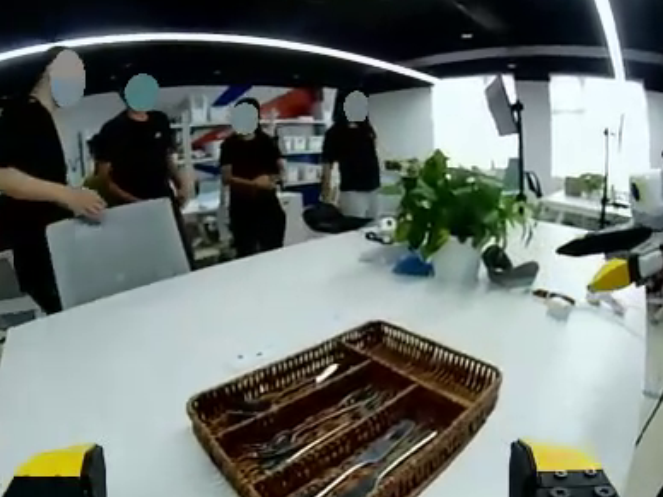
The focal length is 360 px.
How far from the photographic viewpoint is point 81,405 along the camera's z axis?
43.7 cm

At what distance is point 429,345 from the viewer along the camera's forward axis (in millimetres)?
529

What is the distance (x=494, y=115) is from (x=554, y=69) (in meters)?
3.341

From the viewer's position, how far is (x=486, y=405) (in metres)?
0.400

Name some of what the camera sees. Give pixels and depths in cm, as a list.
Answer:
- long white counter [224, 321]: 74.4 cm
- potted plant [458, 209]: 79.4 cm
- grey chair [115, 251]: 99.6 cm

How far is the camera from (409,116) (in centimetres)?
578.3

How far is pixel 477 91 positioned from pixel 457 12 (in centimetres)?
174.6

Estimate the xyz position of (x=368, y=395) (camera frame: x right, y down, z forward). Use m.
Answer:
(0.055, 0.203, 0.475)

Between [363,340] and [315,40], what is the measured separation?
4.639m

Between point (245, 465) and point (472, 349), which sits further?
point (472, 349)

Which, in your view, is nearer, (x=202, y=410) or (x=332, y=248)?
(x=202, y=410)

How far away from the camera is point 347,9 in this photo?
3.359 metres

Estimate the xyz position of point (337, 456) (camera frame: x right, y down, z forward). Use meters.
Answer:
(0.011, 0.229, 0.353)

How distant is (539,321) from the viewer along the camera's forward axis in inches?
26.51

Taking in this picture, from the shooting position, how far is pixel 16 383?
470mm

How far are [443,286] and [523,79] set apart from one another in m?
5.230

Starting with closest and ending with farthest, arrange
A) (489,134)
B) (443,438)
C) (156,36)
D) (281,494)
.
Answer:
(281,494) → (443,438) → (156,36) → (489,134)

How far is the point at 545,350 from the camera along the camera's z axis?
561mm
